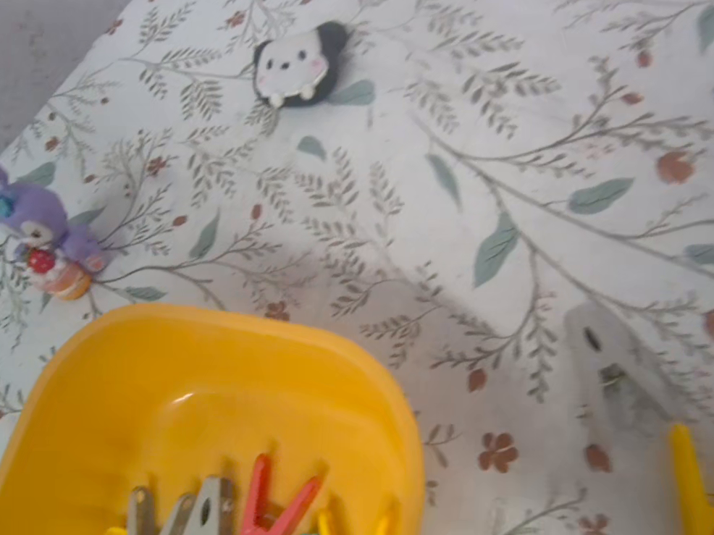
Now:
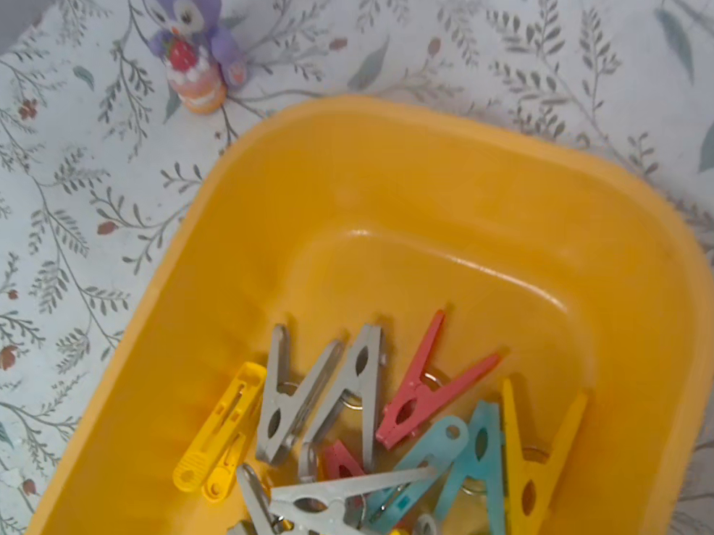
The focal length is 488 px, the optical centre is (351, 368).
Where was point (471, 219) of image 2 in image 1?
[276, 372]
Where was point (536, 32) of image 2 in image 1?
[335, 187]
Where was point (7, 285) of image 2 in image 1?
out of view
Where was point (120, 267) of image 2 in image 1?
hidden
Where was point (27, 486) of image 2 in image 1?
out of view
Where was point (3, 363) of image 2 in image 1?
out of view
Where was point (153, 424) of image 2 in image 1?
out of view
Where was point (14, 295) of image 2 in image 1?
out of view
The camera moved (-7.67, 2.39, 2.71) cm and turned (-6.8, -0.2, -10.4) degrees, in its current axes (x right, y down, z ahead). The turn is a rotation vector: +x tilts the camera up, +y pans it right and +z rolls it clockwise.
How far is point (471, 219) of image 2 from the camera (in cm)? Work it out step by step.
Match in image 1: (276, 372)
Lens distortion: small, but non-square pixels can throw off triangulation
Depth ≈ 19.0 cm
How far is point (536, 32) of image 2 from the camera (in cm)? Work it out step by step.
Match in image 1: (335, 187)
Lens distortion: small, but non-square pixels can throw off triangulation
Depth ≈ 23.3 cm
